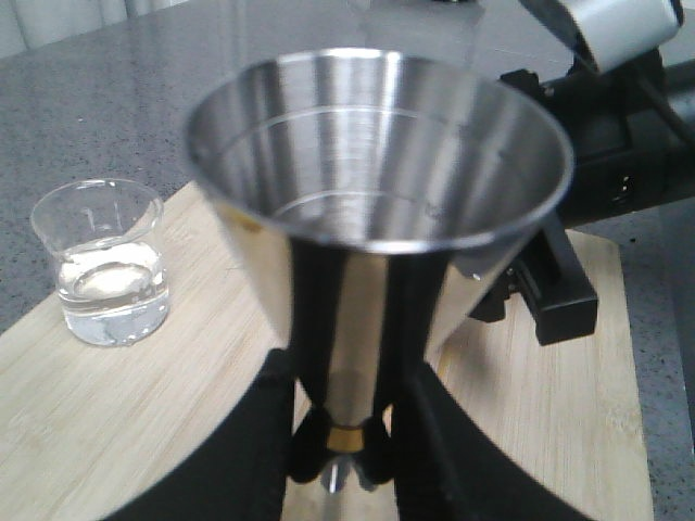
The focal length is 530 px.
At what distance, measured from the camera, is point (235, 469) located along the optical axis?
69 mm

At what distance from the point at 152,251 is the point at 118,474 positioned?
92 millimetres

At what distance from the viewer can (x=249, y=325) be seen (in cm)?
26.0

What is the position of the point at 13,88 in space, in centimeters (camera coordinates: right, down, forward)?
(-30.9, -13.9, 49.8)

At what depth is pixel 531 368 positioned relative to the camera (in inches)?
10.01

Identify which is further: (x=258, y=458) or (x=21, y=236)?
(x=21, y=236)

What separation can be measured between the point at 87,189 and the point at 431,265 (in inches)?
8.37

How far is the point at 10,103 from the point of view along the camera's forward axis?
0.471 m

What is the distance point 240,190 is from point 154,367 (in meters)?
0.167

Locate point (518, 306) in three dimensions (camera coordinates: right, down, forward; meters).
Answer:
(0.091, 0.036, 0.288)

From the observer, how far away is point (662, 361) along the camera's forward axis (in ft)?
0.954

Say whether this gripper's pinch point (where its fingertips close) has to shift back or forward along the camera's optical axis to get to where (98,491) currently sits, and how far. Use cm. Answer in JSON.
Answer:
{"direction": "forward", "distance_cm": 7.4}

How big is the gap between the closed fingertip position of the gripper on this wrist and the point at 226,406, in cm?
12.3

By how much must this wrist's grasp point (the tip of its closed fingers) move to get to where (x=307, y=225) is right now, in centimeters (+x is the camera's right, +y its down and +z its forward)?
(-0.8, -3.6, -0.3)

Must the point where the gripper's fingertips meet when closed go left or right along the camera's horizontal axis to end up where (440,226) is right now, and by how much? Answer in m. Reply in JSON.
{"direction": "right", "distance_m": 0.019}

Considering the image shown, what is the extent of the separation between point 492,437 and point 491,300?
0.060 meters

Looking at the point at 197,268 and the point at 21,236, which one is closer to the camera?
the point at 197,268

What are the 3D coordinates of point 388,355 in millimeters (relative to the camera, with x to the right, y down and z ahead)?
(6, 17, 80)

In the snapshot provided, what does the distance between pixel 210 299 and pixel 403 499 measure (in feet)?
0.725

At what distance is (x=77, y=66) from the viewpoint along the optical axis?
21.80 inches

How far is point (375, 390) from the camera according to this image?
0.289 ft

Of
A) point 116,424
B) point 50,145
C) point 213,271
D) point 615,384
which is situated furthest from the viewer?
point 50,145

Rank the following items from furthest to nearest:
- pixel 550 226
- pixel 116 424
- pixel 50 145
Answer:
pixel 50 145 → pixel 116 424 → pixel 550 226

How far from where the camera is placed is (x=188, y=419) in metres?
0.216

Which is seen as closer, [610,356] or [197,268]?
[610,356]

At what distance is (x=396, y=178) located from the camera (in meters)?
0.111

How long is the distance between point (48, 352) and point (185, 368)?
0.197 ft
